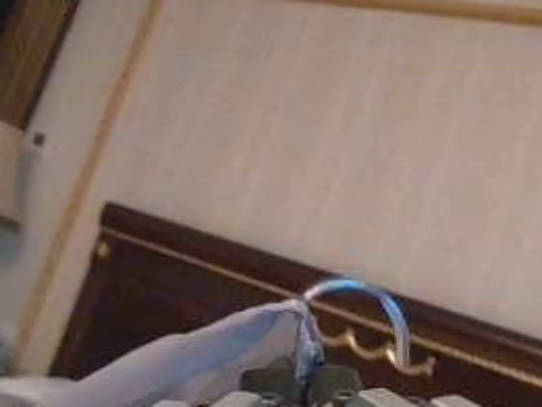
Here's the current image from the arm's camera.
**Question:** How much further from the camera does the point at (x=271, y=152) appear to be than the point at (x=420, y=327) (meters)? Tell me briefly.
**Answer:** I'd say 0.42 m.

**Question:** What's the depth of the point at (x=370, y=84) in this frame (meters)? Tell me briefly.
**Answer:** Approximately 2.28 m.

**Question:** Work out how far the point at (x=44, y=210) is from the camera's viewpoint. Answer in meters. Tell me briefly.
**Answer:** It's roughly 2.76 m from the lens.

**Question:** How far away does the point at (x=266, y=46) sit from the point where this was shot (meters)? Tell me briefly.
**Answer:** It's 2.50 m away.

